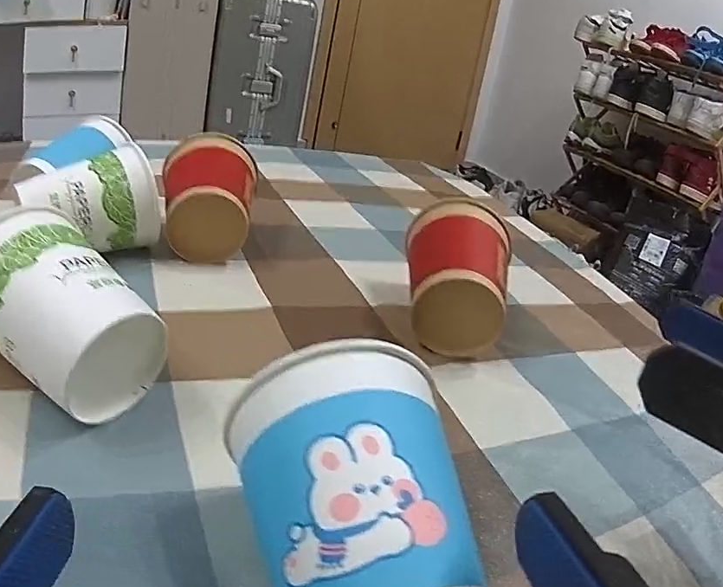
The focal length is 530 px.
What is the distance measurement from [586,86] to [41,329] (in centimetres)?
238.9

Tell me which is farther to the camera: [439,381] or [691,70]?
[691,70]

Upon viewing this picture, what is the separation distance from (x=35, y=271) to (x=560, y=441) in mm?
273

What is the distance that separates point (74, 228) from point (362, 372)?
0.166m

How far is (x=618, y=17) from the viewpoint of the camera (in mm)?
1881

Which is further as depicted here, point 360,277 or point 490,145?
point 490,145

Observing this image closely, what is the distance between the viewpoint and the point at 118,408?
213 millimetres

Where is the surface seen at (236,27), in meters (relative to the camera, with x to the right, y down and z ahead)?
(-0.425, -0.990, 1.756)

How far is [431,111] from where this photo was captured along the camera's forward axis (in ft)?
9.481

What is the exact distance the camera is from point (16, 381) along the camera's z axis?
8.42 inches

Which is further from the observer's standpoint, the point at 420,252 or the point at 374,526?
the point at 420,252

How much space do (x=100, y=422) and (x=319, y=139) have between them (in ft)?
8.820

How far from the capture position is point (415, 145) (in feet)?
9.762

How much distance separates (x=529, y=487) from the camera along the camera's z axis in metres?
0.233

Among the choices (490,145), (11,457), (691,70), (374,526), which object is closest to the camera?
(374,526)

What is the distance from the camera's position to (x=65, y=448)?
0.619 feet

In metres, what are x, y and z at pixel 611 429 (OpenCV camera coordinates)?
(0.153, 0.077, 0.291)

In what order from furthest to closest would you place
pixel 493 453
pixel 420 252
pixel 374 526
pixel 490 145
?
pixel 490 145 → pixel 420 252 → pixel 493 453 → pixel 374 526

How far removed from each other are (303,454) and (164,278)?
0.752 ft

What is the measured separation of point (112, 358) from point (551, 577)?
178 mm

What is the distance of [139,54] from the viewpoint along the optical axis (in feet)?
5.297

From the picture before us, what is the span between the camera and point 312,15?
185.9cm

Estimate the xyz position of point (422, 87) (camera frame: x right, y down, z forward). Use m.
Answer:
(0.357, -1.135, 2.792)
